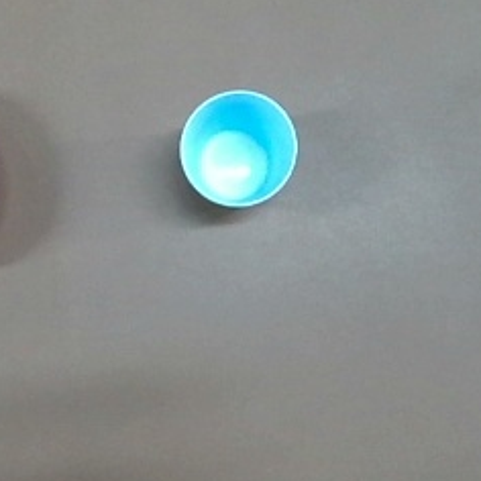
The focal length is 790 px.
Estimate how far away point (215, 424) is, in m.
0.612
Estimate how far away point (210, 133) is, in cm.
58.5
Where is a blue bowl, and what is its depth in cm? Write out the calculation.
Location: (241, 139)
Endpoints: (180, 148), (296, 148)
Span in pixels = 296 − 180 = 116 px
Actual span ≈ 8.2 cm
Depth = focal length × actual span ÷ span in pixels = 790 × 8.2 ÷ 116 = 55.8 cm
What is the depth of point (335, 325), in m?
0.603
